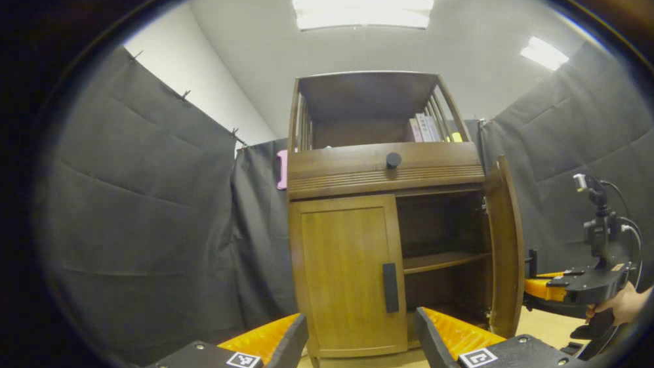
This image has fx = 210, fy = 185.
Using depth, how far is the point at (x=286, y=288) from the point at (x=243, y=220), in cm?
54.4 cm

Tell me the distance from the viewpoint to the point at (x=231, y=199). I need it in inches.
50.8 in

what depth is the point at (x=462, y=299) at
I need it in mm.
598 mm

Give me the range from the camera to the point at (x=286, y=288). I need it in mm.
1078 mm

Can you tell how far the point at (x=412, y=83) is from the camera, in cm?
78.3 cm

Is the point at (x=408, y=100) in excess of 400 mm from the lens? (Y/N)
Y

